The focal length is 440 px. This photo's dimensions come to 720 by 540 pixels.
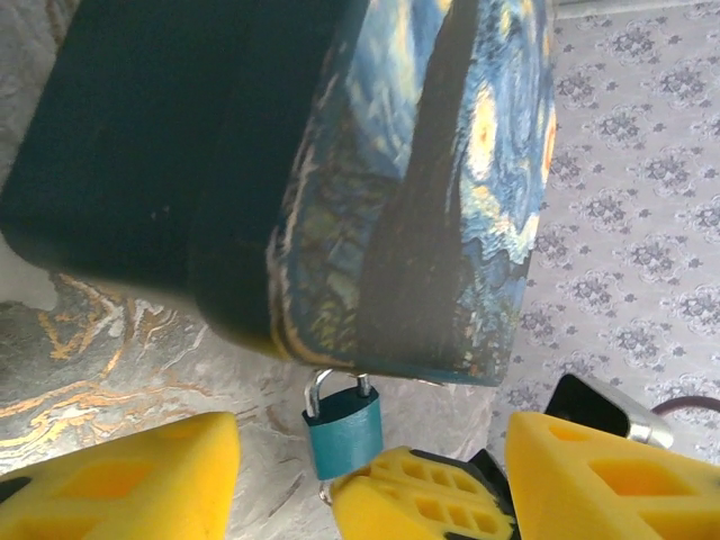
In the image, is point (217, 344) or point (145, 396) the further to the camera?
point (217, 344)

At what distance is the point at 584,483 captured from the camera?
6.2 centimetres

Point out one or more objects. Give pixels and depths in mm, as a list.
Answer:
- padlock (343, 434): 136 mm

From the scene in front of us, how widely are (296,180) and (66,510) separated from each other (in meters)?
0.053

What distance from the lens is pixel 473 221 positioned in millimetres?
109

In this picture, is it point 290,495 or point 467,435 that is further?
point 467,435

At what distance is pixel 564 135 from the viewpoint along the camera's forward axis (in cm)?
64.3

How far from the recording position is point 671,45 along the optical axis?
584 mm

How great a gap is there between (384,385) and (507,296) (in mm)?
126

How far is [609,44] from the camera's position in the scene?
620mm

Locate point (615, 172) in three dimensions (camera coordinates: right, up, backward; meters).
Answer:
(0.349, 0.136, -0.610)

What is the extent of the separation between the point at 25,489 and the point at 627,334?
0.672 metres

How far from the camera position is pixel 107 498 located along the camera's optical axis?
0.196 feet

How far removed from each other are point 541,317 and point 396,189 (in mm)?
637

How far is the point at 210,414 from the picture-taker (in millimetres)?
87

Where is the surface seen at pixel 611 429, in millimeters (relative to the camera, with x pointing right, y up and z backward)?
(95, -61, -169)

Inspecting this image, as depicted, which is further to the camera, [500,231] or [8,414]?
[500,231]

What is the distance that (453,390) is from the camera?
41.4 cm
